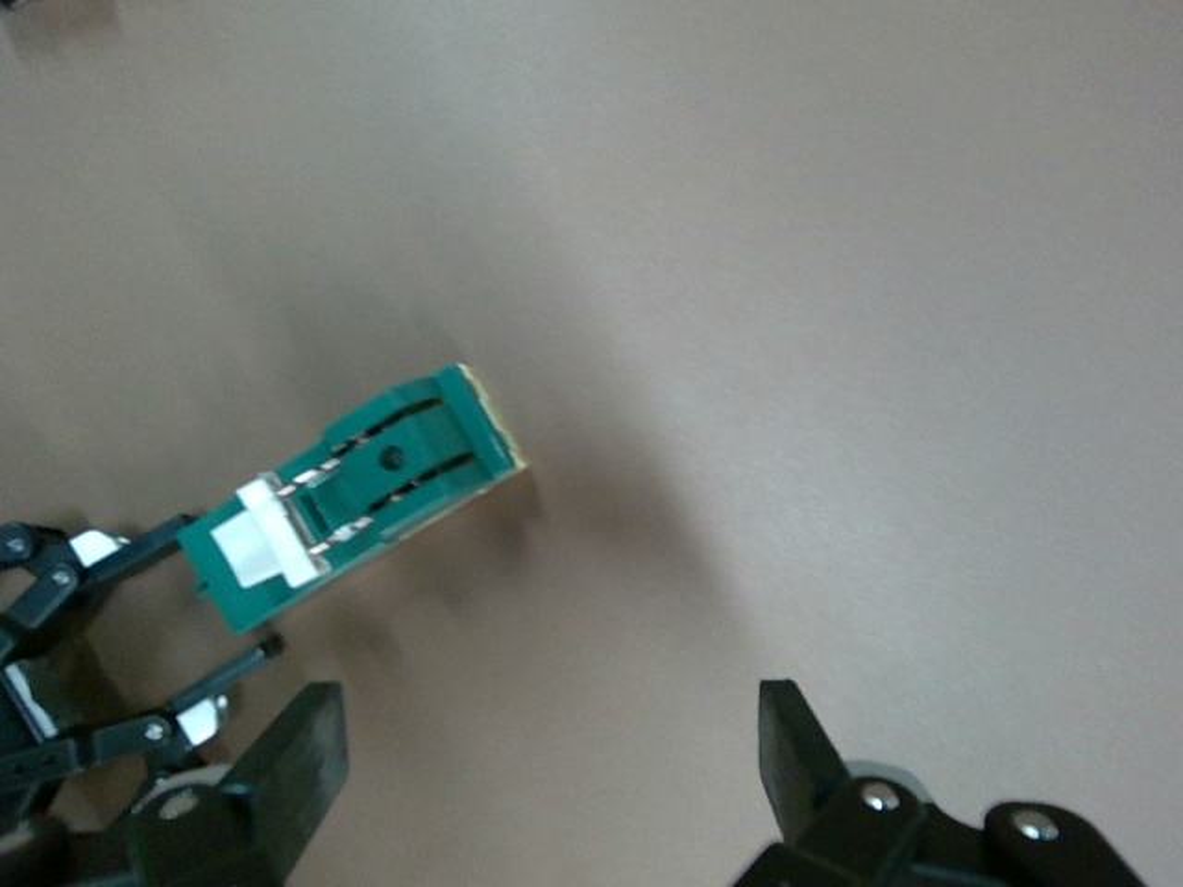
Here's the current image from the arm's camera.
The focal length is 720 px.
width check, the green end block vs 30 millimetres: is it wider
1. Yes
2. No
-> 1.
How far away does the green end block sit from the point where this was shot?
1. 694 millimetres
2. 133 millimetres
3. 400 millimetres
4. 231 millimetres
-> 4.
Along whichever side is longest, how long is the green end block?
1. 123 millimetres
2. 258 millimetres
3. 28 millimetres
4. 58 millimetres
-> 1.
